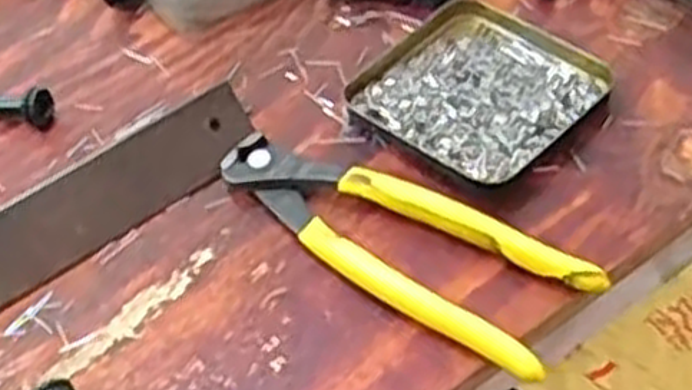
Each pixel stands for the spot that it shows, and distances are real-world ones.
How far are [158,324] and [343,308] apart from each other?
0.075 metres

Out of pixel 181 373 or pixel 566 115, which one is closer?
pixel 181 373

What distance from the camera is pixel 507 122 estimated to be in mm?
476

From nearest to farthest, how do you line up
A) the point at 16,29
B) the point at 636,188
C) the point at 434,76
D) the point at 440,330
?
the point at 440,330 → the point at 636,188 → the point at 434,76 → the point at 16,29

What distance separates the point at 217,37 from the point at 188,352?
7.39 inches

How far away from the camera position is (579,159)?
462 millimetres

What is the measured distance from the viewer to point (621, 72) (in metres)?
0.495

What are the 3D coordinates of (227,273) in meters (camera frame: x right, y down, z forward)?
(-0.050, 0.033, 0.438)

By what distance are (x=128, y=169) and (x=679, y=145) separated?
242 millimetres

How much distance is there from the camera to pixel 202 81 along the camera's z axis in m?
0.516

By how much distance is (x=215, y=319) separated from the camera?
16.60 inches

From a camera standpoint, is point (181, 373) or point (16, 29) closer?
point (181, 373)

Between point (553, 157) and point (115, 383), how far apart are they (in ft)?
0.686

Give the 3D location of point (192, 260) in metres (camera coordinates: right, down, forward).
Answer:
(-0.065, 0.027, 0.442)

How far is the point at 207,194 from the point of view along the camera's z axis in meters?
0.466

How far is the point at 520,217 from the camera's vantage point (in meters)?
0.442

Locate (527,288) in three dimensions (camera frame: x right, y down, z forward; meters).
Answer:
(0.073, 0.038, 0.421)

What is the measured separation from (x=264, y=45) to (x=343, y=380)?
20.0cm

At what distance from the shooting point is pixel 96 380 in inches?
16.01

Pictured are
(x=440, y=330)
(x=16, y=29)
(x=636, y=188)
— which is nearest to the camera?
(x=440, y=330)

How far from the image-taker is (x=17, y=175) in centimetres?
48.3

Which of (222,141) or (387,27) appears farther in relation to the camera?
(387,27)

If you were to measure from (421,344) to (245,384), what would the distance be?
0.069 metres
